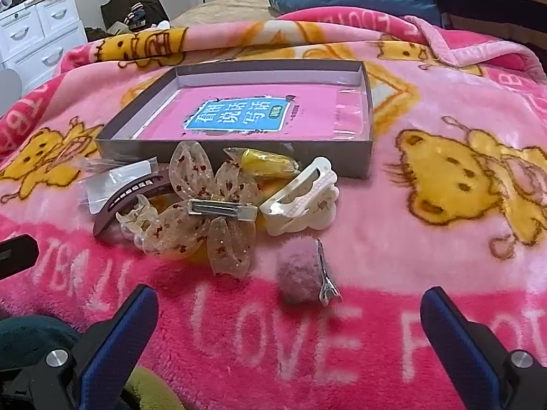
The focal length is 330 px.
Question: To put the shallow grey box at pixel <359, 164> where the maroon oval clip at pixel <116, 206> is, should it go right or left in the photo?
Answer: Left

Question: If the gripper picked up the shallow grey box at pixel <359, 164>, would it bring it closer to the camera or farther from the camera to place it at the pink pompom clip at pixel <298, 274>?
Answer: Closer

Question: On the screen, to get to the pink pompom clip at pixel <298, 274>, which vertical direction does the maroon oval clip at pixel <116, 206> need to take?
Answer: Down

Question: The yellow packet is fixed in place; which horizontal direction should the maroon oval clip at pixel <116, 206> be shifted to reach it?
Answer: Right

